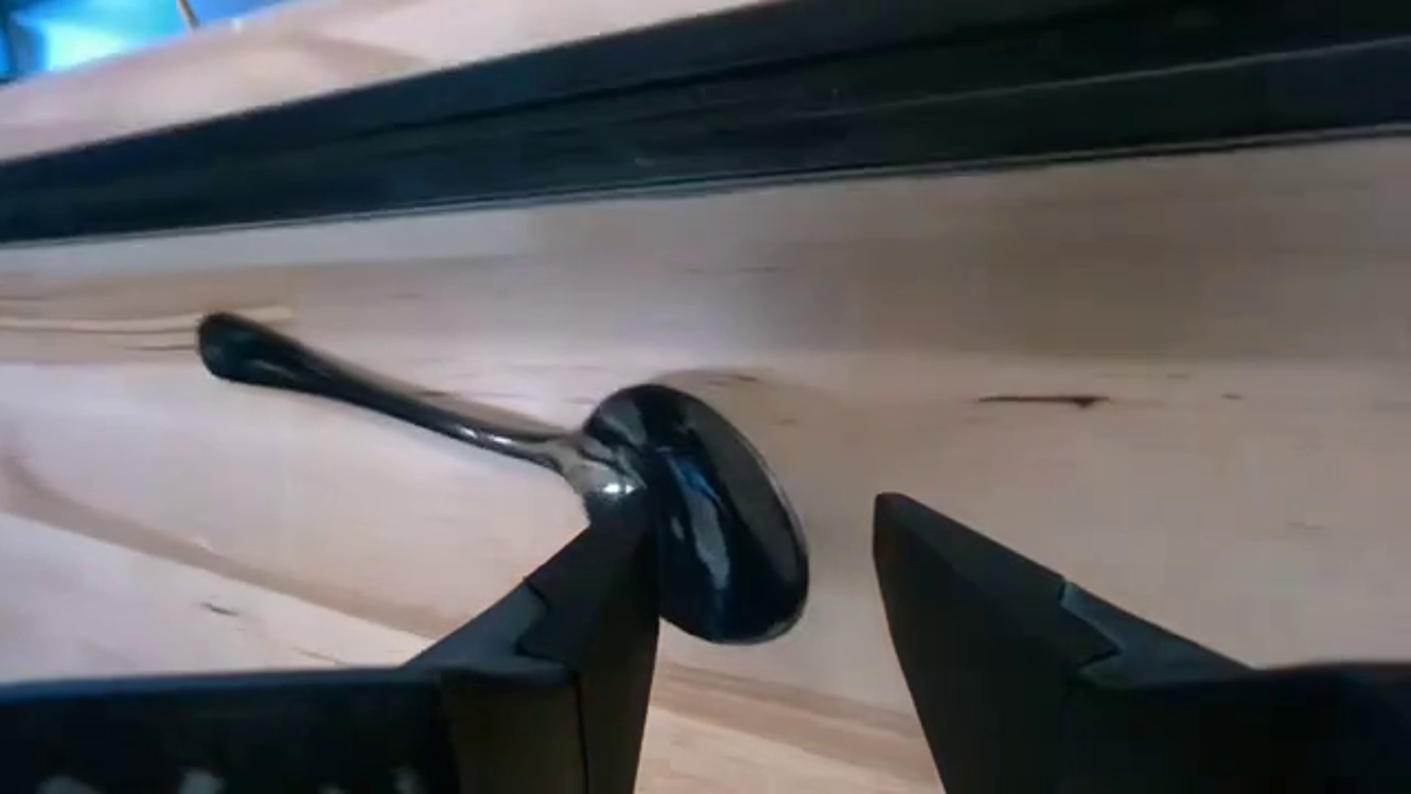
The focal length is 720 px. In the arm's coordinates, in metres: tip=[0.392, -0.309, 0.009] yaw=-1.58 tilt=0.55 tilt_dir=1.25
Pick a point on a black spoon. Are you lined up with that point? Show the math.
Black spoon: at (686, 530)
Going straight down, the gripper lands at: (803, 507)
Offset right in the picture ≈ -0.016 m
Offset up in the picture ≈ -0.003 m
Picture right, in the arm's axes = (cos(yaw), sin(yaw)) = (cos(-1.58), sin(-1.58)) = (-0.009, -1.000)
Picture up, in the arm's axes = (-sin(yaw), cos(yaw)) = (1.000, -0.009)
Move = offset right × picture right + offset up × picture up = -0.016 × (-0.009, -1.000) + (-0.003) × (1.000, -0.009) = (-0.003, 0.016) m
New position = tip + move = (0.392, -0.309) + (-0.003, 0.016) = (0.389, -0.293) m
Length of the move = √((-0.003)² + 0.016²) = 0.016 m
Lined up (within 0.02 m)? 0.016 < 0.02, so yes
